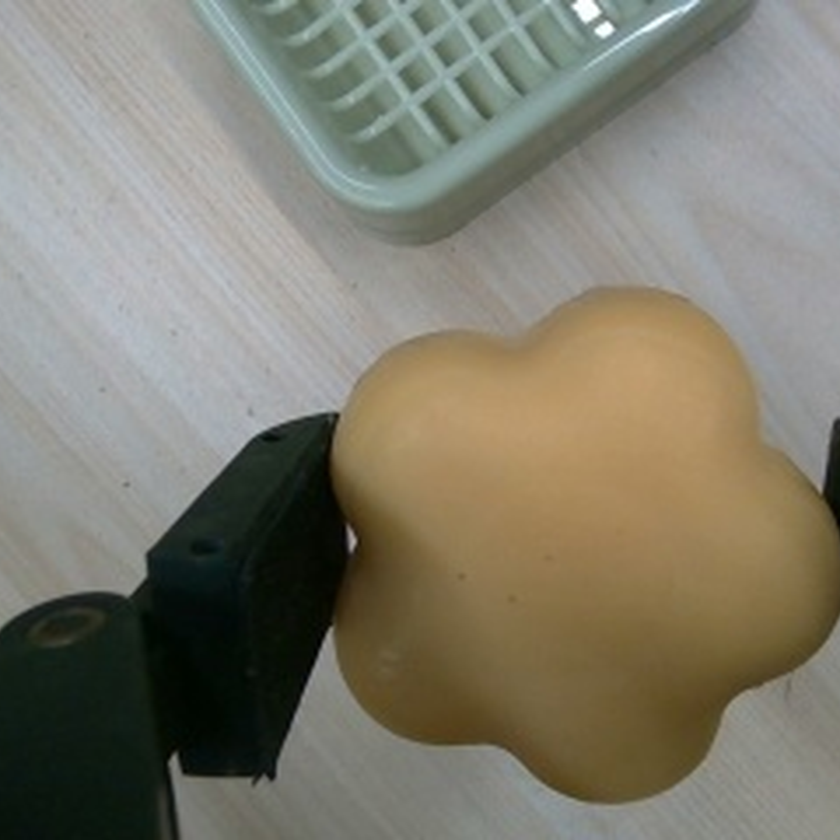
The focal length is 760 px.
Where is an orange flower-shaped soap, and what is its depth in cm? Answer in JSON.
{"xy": [593, 582], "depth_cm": 7.6}
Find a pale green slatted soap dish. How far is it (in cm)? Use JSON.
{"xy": [428, 96], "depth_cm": 17.4}
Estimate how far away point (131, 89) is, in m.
0.19
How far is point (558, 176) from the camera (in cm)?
19.0
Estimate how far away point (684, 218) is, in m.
0.19
